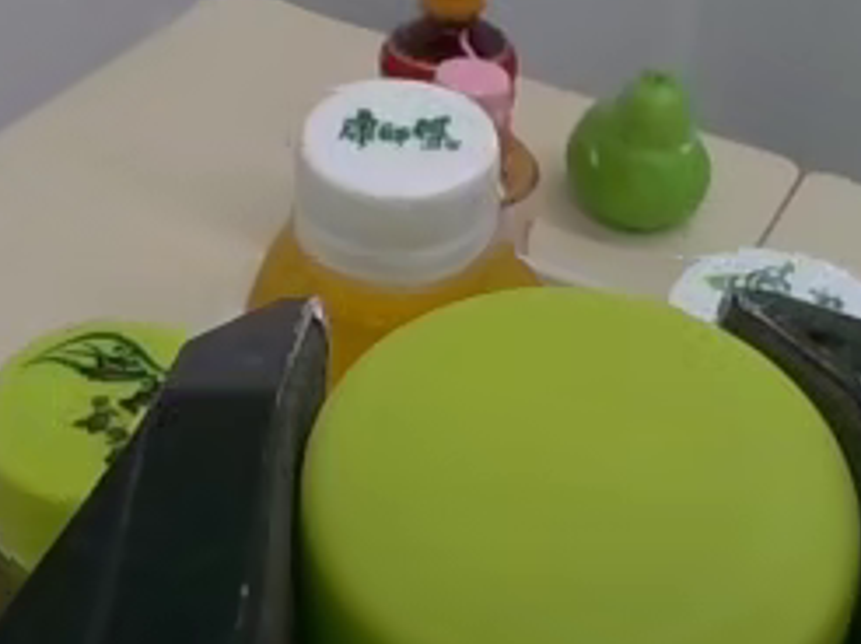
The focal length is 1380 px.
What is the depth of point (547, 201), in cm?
69.3
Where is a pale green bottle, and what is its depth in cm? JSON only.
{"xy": [586, 533], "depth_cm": 7.1}
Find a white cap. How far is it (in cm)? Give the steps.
Position in the image: (397, 166)
Edge pixels: (295, 183), (498, 183)
Size in pixels = 498 − 295 = 203 px
True size ≈ 2.9 cm
Distance = focal length × true size / size in pixels = 1380 × 2.9 / 203 = 19.7 cm
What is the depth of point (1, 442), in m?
0.157
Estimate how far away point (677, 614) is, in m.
0.068
